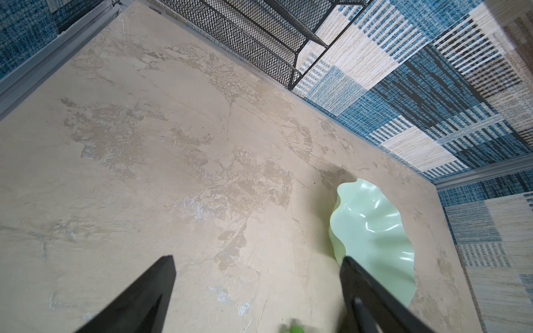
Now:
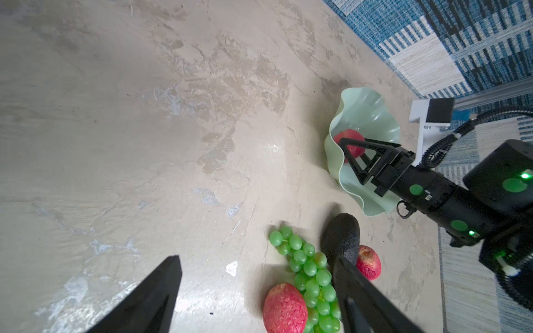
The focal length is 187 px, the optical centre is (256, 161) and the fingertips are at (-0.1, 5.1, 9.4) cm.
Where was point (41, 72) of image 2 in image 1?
[109, 196]
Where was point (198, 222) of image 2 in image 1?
[212, 322]
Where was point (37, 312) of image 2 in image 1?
out of view
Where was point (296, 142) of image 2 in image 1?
[301, 232]
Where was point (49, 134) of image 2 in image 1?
[105, 245]
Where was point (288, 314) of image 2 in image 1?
out of view
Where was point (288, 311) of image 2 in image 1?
out of view
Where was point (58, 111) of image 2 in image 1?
[114, 225]
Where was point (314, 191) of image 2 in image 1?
[323, 282]
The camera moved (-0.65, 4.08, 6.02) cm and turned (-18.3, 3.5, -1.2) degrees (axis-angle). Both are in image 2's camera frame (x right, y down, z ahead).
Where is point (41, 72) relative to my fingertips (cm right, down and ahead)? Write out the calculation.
Match in image 1: (109, 196)
Lens distortion: small, but non-square pixels can throw off triangulation
Depth by eye: about 17.5 cm
Right of the camera: about -20.3 cm
Down from the camera: about -7.8 cm
Offset = (right, down, depth) - fingertips = (-20.3, -7.8, 17.5) - (-0.1, 5.1, 9.4) = (-20.2, -12.9, 8.1) cm
Between the fingers? no
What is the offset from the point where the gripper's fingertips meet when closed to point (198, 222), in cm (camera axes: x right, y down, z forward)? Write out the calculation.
Match in image 1: (212, 322)
Lens distortion: small, but non-square pixels can throw off triangulation
Depth by eye: about 23.2 cm
Right of the camera: about -7.2 cm
Down from the camera: about 7.1 cm
Offset = (right, down, depth) - fingertips = (-7.2, 7.1, 23.2) - (-0.1, 5.1, 9.4) = (-7.1, 2.0, 13.8) cm
Between the fingers? no
